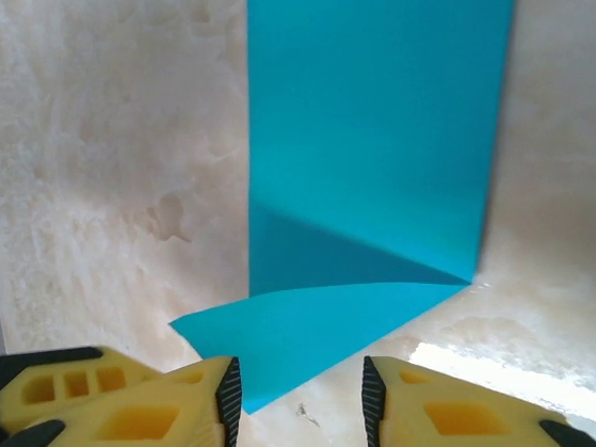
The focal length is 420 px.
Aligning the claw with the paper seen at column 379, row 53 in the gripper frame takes 0.025 m to the right and 0.061 m up.
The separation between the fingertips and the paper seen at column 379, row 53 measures 0.100 m.
